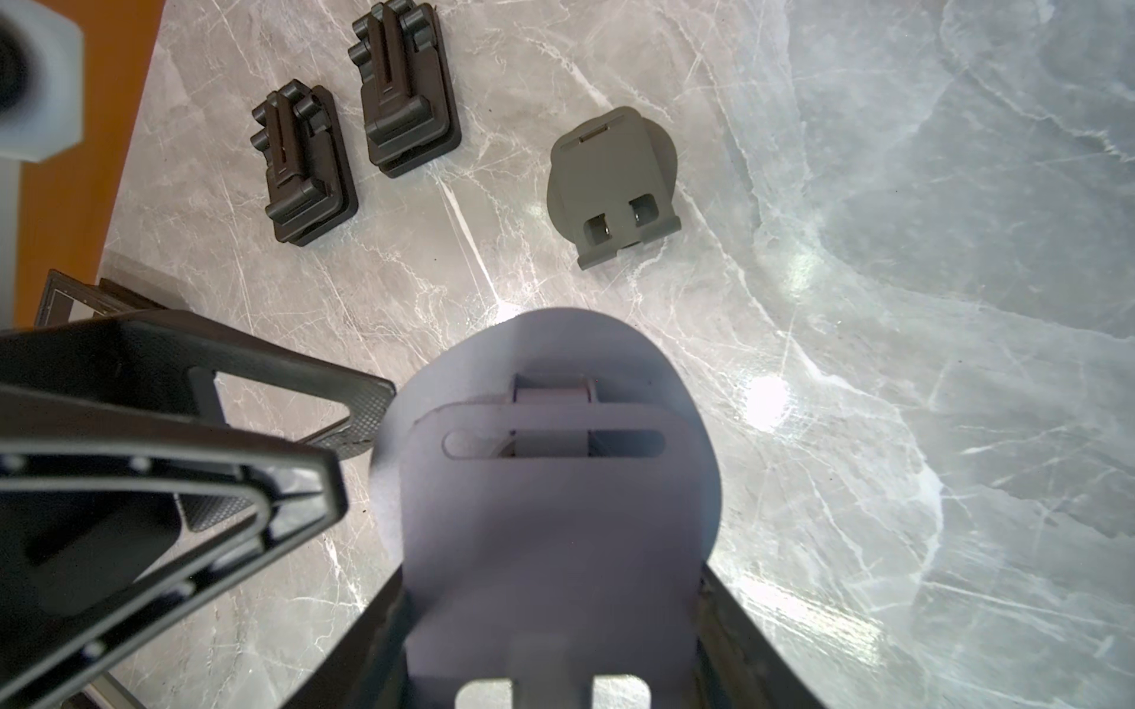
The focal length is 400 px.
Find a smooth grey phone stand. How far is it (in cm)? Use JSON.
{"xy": [612, 175], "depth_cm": 23.9}
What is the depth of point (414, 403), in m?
0.10
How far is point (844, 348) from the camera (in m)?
0.21
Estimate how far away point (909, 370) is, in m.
0.20
